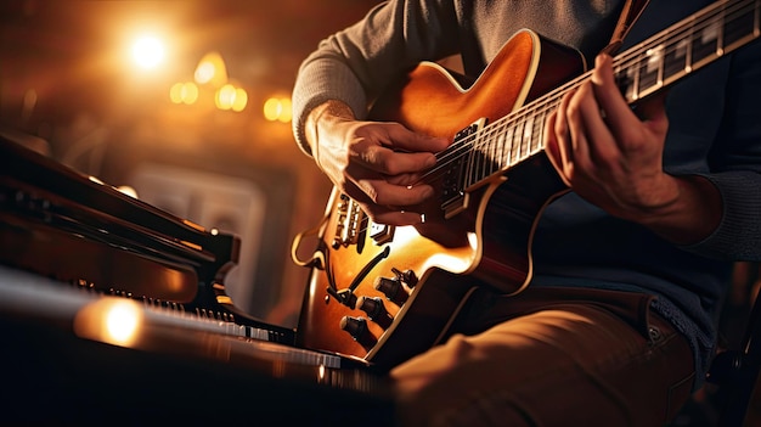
Q1. Between the guitar bridge at pixel column 347, row 223 and the fret at pixel column 650, row 71, which is nearer the lens?
A: the guitar bridge
B: the fret
A1. B: the fret

Q2. From the image, estimate how long the fret at pixel column 650, row 71 really is.
A: 1.5 cm
B: 4.4 cm
C: 2.6 cm
A2. B: 4.4 cm

